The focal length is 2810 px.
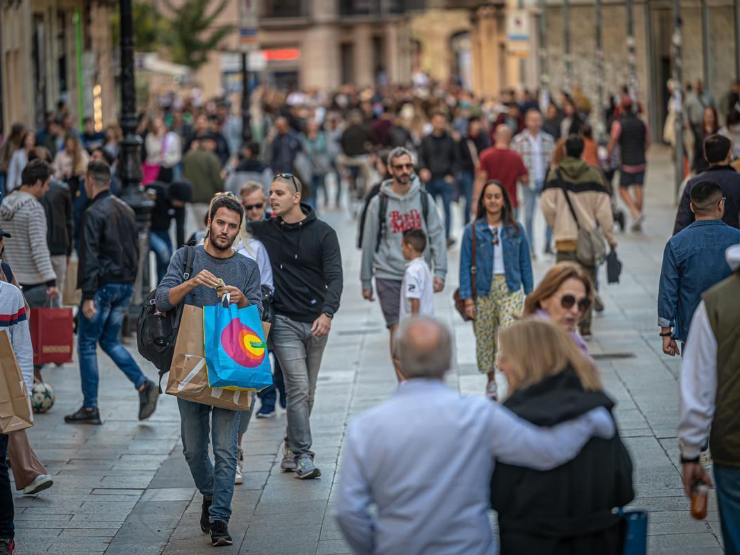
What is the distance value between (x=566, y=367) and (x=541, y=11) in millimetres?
66838

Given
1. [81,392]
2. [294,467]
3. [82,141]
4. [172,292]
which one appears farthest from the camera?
[82,141]

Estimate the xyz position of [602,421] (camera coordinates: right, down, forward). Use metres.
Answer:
(0.75, 0.46, 9.02)

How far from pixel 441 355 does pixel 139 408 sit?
1279cm

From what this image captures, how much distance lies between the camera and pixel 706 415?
33.8 ft

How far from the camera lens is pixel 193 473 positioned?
47.9ft

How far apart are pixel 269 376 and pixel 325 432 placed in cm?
550

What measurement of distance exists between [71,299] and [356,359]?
2704mm

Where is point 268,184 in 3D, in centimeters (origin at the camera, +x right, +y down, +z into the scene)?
(-122, -112, 3378)

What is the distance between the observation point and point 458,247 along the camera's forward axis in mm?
39718

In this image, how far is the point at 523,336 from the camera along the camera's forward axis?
919 cm

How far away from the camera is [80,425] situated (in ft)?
67.4

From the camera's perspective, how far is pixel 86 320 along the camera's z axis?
67.5 ft

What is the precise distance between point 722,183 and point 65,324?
15.6 feet

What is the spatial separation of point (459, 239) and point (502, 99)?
92.9ft

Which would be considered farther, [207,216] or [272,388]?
[272,388]

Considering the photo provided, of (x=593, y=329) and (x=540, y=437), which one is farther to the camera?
(x=593, y=329)

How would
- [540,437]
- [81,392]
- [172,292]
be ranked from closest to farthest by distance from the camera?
[540,437] < [172,292] < [81,392]

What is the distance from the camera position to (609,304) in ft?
94.8

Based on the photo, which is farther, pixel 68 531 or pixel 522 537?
pixel 68 531

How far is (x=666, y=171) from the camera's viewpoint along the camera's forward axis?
62873mm

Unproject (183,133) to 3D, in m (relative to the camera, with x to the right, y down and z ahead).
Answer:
(-4.24, -3.27, 63.72)

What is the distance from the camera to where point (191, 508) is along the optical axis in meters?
16.2
